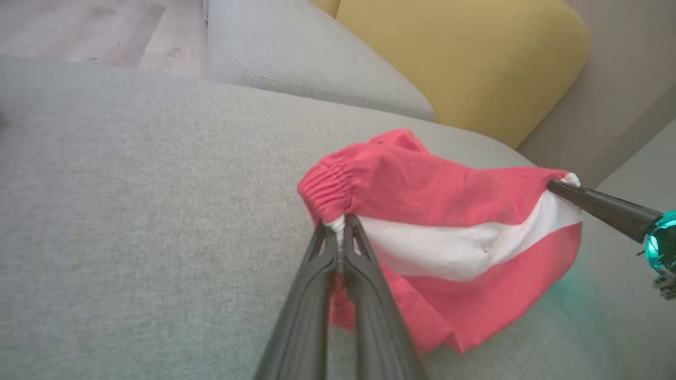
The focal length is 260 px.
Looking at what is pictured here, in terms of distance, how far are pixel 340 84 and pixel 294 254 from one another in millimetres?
493

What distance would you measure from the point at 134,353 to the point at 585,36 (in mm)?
983

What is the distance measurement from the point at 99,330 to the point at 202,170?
11.2cm

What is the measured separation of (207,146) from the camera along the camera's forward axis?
20.7 cm

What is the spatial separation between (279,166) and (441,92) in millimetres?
706

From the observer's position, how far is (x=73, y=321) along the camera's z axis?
0.105 metres

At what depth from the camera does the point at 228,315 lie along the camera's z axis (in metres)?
0.129

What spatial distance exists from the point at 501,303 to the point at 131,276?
0.708 ft

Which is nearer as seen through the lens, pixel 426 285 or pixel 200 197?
pixel 426 285

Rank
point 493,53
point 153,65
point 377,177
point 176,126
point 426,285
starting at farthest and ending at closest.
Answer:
point 153,65 > point 493,53 > point 176,126 > point 426,285 > point 377,177

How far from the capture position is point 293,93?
0.512 metres

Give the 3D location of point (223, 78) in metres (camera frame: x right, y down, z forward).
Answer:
(-0.233, -0.250, 0.517)

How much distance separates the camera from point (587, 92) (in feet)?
2.228

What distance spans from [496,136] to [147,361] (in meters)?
0.885

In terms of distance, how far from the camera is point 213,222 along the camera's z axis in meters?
0.160

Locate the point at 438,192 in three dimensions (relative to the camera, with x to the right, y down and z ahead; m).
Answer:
(0.054, -0.005, 0.140)

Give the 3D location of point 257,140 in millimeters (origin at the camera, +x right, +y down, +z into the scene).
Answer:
(-74, -56, 236)

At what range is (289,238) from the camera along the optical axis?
17.1 centimetres

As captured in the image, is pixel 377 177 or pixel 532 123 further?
pixel 532 123

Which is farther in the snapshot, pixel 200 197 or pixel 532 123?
pixel 532 123

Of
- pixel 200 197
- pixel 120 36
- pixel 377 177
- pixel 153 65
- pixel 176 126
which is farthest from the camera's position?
pixel 120 36

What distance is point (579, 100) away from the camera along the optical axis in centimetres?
69.6

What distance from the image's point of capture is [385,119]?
394mm
